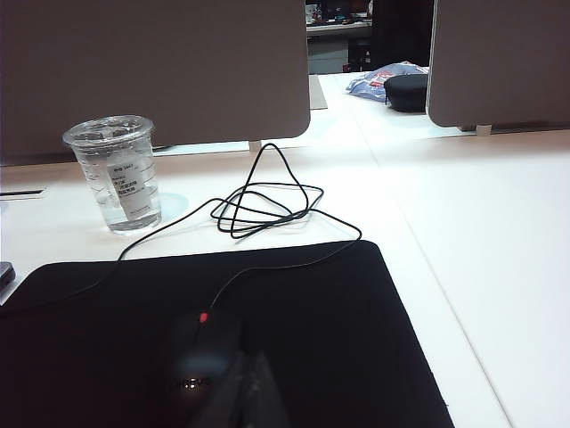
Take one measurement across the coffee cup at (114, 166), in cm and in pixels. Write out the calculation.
True size ≈ 13.5 cm
Opposite edges: (105, 117), (127, 230)
Size in pixels = √((127 − 105)² + (230 − 117)²) = 115 px
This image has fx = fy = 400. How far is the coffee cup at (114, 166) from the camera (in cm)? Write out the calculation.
Distance from the camera = focal length × true size / size in pixels = 400 × 13.5 / 115 = 47.0 cm
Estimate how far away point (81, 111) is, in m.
0.689
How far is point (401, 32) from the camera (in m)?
2.922
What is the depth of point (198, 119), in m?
0.693
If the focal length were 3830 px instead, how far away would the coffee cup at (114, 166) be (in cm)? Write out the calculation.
Distance from the camera = focal length × true size / size in pixels = 3830 × 13.5 / 115 = 449.6 cm
